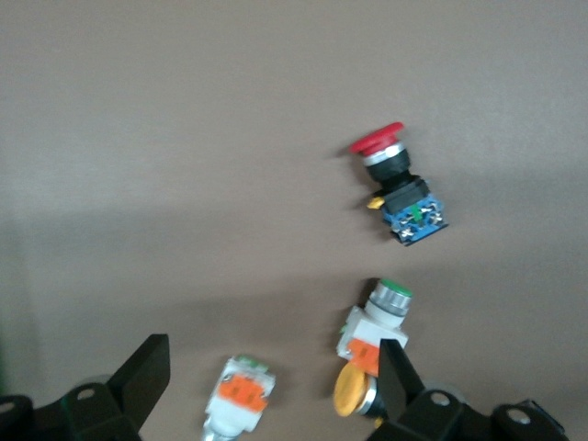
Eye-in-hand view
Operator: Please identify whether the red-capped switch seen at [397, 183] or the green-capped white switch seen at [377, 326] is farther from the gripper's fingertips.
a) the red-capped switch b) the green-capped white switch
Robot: a
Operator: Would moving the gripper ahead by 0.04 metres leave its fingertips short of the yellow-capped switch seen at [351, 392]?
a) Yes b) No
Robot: a
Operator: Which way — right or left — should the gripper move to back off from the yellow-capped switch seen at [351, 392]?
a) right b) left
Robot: b
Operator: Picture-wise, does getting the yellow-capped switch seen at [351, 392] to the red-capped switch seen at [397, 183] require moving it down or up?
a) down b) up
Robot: b
